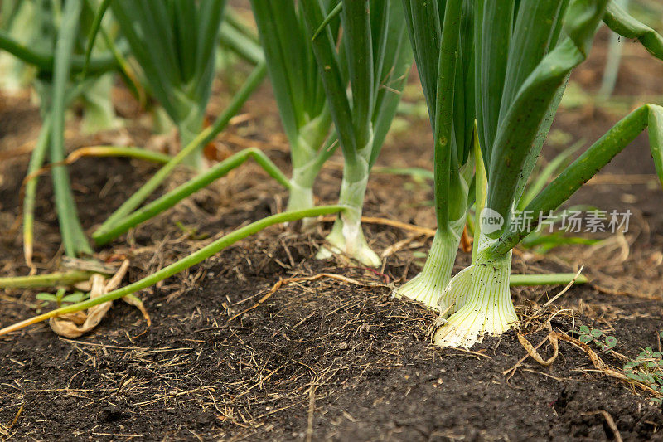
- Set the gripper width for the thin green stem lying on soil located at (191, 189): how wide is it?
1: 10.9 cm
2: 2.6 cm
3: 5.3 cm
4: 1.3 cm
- 4
